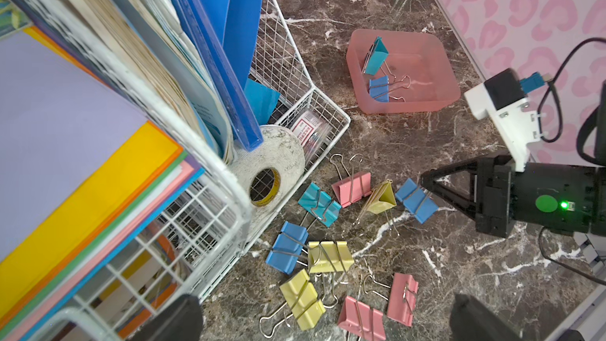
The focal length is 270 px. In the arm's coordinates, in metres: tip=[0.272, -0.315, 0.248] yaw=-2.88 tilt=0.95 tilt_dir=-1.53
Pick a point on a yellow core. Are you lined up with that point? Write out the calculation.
Yellow core: pixel (274, 190)
Spot straight below the gripper: (265, 299)
Offset right in the image ≈ -0.003 m
Offset up in the image ≈ 0.104 m
Image right, in the arm's axes = (cos(yaw), sin(yaw)) = (cos(-2.88), sin(-2.88)) = (-0.966, -0.259)
Image up, in the arm's axes = (-sin(yaw), cos(yaw)) = (0.259, -0.966)
Move = offset right · image right + offset up · image up = -0.003 · (-0.966, -0.259) + 0.104 · (0.259, -0.966) = (0.030, -0.100) m
New position = tip + move = (0.272, -0.315) + (0.030, -0.100) = (0.302, -0.415) m
Distance to move = √(0.030² + (-0.100)²) = 0.104 m
Lined up (within 0.02 m)? 0.104 ≥ 0.02, so no
